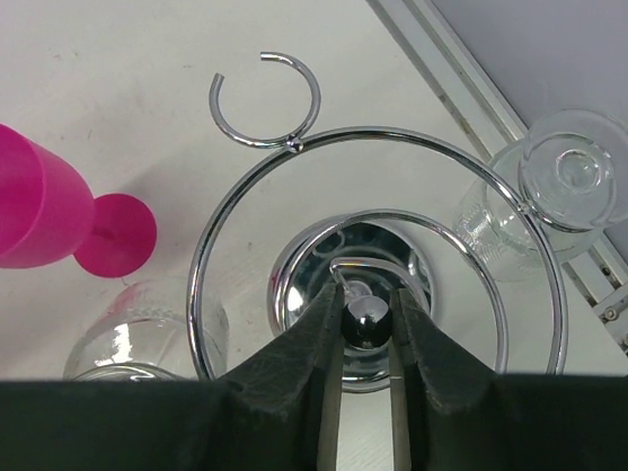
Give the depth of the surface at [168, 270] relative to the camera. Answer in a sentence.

The surface at [168, 270] is at a depth of 17.5 in.

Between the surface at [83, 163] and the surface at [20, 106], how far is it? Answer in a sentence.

The distance of the surface at [20, 106] from the surface at [83, 163] is about 3.2 in.

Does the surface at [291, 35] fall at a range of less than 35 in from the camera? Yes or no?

yes

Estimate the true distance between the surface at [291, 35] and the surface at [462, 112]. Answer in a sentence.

Between the surface at [291, 35] and the surface at [462, 112], the distance is 7.1 in.

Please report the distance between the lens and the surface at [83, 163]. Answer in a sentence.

The camera sees the surface at [83, 163] at a depth of 18.4 in.

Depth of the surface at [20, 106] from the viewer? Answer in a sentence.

Seen from the camera, the surface at [20, 106] lies at a depth of 18.9 in.

